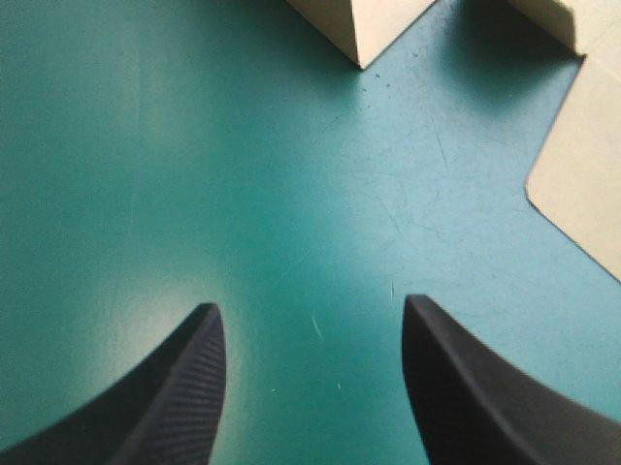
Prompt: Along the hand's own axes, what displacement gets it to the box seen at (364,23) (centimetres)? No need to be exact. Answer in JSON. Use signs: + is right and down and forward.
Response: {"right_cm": 4, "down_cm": -7, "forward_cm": 22}

